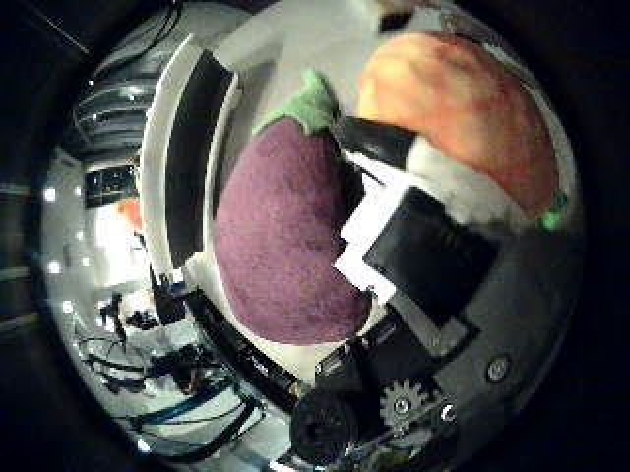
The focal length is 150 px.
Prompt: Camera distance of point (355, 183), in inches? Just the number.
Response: 3.8

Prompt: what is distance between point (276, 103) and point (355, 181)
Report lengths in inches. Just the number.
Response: 5.4

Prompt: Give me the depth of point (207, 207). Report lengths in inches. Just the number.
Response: 9.1

